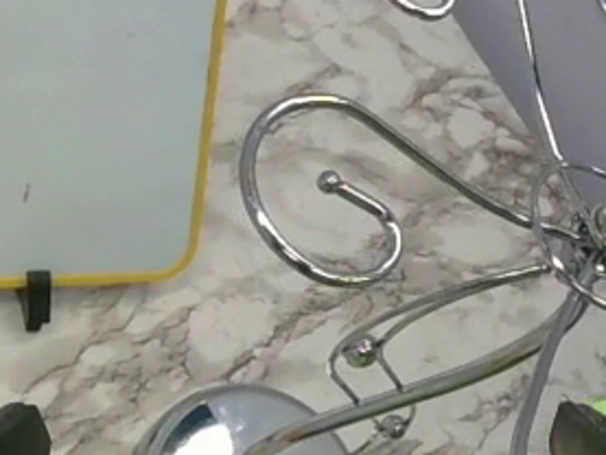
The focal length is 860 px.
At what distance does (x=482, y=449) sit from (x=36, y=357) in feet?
1.031

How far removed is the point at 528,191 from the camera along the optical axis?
0.772 metres

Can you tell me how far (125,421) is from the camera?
1.665 ft

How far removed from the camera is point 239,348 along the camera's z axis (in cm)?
56.5

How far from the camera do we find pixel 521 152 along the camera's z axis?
0.798 m

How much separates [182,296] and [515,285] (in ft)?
0.945

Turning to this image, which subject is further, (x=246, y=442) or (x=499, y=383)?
(x=499, y=383)

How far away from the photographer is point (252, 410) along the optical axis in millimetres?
519

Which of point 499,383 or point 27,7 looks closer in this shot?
point 27,7

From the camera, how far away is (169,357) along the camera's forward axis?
54.2 cm

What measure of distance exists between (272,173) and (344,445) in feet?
0.713

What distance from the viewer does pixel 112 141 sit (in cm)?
49.3

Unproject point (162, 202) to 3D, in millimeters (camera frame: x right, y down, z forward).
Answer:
(-83, -14, 520)

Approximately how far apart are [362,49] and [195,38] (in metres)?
0.310

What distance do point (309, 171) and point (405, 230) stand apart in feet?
0.294

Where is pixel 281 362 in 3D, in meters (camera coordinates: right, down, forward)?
(-0.014, 0.091, 0.573)

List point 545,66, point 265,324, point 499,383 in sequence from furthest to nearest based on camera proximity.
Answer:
1. point 545,66
2. point 499,383
3. point 265,324

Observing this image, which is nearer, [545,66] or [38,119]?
[38,119]

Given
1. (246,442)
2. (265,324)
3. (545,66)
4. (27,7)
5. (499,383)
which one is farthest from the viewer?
(545,66)

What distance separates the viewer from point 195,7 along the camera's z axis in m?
0.487

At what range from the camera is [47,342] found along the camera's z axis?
0.514 metres

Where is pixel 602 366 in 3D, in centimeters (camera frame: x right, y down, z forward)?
(25.0, 11.6, 69.7)
